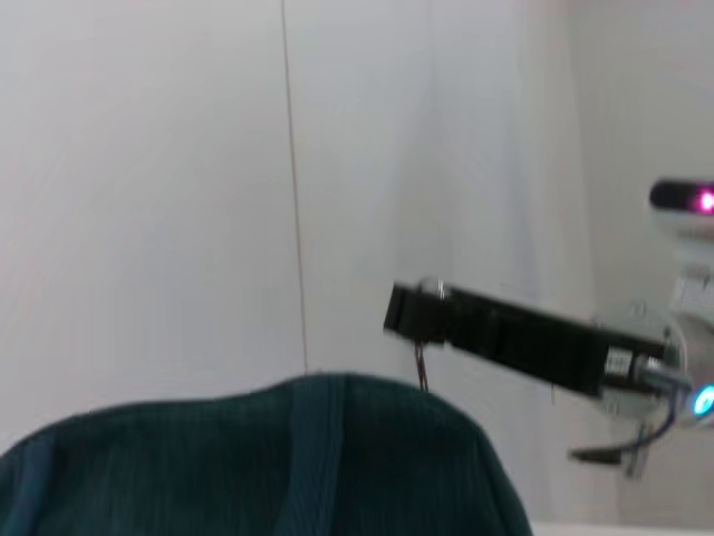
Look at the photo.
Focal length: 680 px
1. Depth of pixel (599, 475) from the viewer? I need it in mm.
about 1489 millimeters
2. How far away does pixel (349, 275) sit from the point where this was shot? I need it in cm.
about 80.3 centimeters
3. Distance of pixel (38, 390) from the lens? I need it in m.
about 0.477 meters
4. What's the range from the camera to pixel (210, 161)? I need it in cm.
about 63.7 centimeters
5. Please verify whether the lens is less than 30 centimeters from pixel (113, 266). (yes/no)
no
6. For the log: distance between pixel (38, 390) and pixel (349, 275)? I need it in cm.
about 39.9 centimeters
